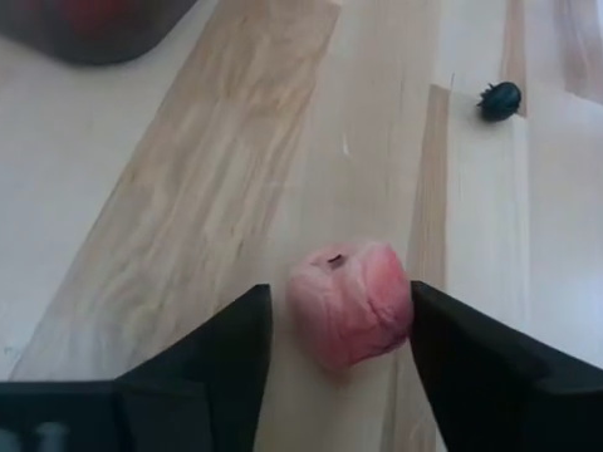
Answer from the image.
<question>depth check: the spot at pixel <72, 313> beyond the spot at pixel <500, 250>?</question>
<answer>No.</answer>
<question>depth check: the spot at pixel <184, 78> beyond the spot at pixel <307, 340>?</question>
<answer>Yes.</answer>
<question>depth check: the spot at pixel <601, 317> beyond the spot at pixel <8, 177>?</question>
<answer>Yes.</answer>
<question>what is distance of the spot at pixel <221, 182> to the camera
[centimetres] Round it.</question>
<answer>13cm.</answer>
